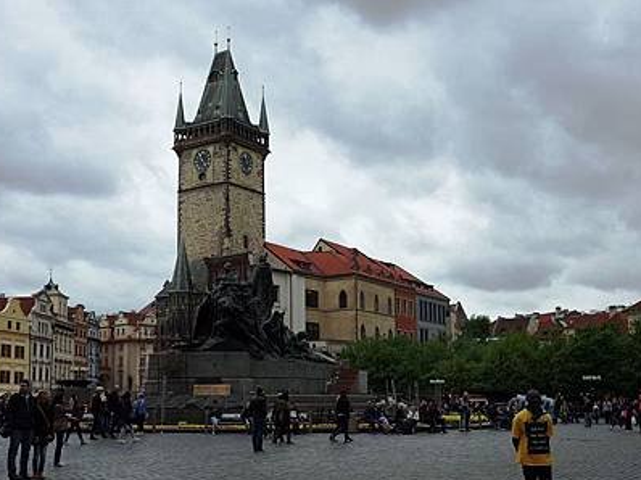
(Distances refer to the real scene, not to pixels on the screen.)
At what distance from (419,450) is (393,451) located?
1.43 meters

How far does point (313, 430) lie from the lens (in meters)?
33.6

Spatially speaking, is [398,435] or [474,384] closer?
[398,435]

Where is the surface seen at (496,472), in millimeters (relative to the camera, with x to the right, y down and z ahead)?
(3581, 4735, 18369)

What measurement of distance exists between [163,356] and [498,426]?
754 inches

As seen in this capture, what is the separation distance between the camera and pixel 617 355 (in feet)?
235

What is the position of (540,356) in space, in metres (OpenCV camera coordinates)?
(18.27, 9.76, 75.84)

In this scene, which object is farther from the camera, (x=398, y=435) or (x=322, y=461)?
(x=398, y=435)

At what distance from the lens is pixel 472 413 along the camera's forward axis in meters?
53.8

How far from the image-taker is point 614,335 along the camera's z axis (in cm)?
7373

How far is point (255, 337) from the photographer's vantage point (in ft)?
113

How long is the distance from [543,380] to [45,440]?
206ft

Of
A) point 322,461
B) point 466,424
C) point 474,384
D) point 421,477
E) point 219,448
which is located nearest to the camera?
point 421,477

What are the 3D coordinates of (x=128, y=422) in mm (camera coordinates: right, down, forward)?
(-6301, 5990, 29189)

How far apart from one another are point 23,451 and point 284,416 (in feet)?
37.9

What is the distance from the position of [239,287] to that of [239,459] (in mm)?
15134

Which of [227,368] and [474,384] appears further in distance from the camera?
[474,384]

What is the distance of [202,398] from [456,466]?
15307 mm

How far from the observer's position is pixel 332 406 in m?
35.2

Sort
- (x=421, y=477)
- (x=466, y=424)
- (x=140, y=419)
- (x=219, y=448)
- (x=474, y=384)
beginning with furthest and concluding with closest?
1. (x=474, y=384)
2. (x=466, y=424)
3. (x=140, y=419)
4. (x=219, y=448)
5. (x=421, y=477)

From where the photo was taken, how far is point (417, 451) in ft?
81.3

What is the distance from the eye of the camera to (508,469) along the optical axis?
63.1ft

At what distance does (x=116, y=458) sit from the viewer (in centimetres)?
2144
